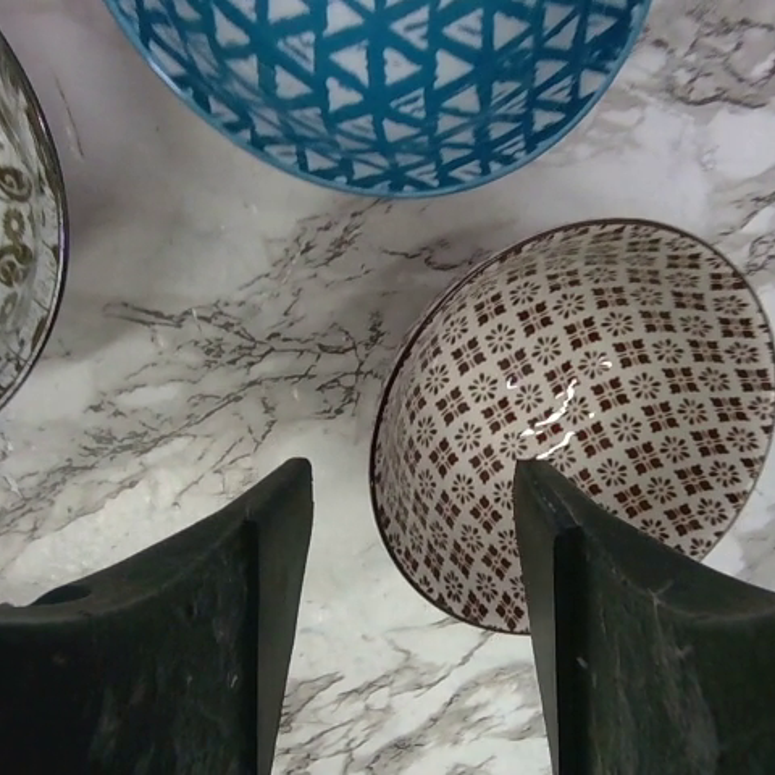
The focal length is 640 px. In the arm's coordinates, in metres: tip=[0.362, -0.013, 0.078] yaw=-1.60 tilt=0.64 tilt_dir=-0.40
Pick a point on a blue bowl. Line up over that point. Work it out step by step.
Blue bowl: at (380, 97)
Going straight down, the gripper lands at: (395, 439)
Gap right in the image ≈ 0.003 m
Gap up in the image ≈ 0.085 m
Image right, in the arm's axes = (cos(yaw), sin(yaw)) = (cos(-1.60), sin(-1.60)) = (-0.029, -1.000)
Image up, in the arm's axes = (-sin(yaw), cos(yaw)) = (1.000, -0.029)
Move = gap right × image right + gap up × image up = 0.003 × (-0.029, -1.000) + 0.085 × (1.000, -0.029) = (0.085, -0.005) m
New position = tip + move = (0.362, -0.013) + (0.085, -0.005) = (0.447, -0.018) m
Length of the move = √(0.085² + (-0.005)²) = 0.085 m
Lined up before the move (within 0.02 m)? 0.085 ≥ 0.02, so no
